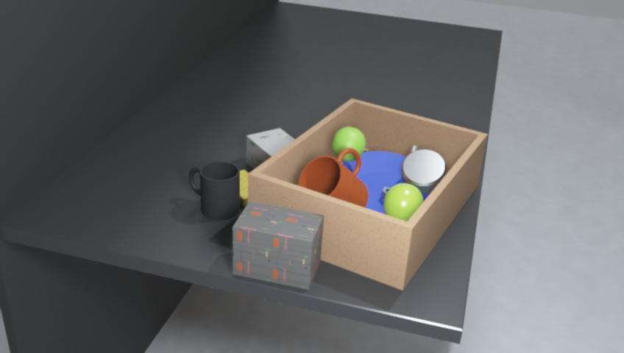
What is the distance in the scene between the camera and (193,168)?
128.4 centimetres

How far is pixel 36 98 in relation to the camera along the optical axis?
1.256 metres

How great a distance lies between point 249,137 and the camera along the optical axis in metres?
1.420

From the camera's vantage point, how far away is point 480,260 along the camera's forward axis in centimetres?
240.9

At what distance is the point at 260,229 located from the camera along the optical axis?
1.077m

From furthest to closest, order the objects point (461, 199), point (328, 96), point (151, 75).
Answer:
point (328, 96) > point (151, 75) > point (461, 199)

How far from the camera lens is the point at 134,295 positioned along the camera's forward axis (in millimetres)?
1807

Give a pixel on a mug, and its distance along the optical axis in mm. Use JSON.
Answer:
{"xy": [328, 178], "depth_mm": 1264}

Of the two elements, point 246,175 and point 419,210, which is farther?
point 246,175

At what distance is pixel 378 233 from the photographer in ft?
3.585

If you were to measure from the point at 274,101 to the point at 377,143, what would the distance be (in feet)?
1.234

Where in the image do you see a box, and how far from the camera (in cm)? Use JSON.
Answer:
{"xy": [277, 245], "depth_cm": 107.7}

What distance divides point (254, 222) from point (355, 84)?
2.853 feet

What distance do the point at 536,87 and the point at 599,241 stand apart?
5.036 feet

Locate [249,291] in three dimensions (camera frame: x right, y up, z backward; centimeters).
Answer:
(-10.1, -18.7, -112.2)

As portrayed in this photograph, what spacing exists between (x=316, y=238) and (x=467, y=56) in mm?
1230

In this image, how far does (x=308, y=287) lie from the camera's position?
1.101 metres

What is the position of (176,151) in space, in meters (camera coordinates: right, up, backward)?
(-0.290, 0.053, -1.486)

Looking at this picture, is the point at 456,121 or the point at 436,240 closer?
the point at 436,240
